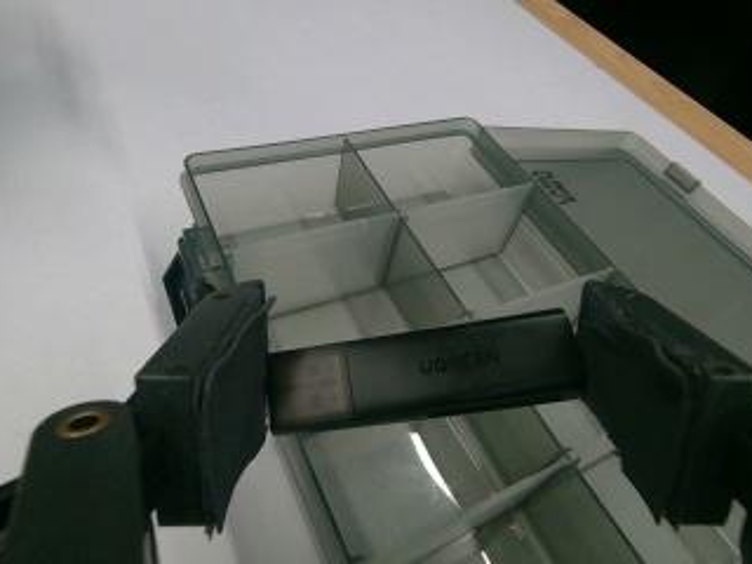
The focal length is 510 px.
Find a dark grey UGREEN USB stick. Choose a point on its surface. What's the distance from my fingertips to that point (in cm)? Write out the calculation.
Where the fingertips would meet: at (419, 321), depth ≈ 11.2 cm
Dark grey UGREEN USB stick: at (504, 363), depth ≈ 8.5 cm
Forward = object depth - fingertip depth = 8.5 - 11.2 = -2.7 cm
Right of the fingertips ≈ 1.2 cm
Down from the fingertips ≈ 0.5 cm
Distance = √(forward² + right² + down²) = √((-2.7)² + 1.2² + 0.5²) = 3.0 cm
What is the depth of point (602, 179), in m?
0.283
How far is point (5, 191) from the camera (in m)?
0.213
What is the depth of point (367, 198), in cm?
19.9
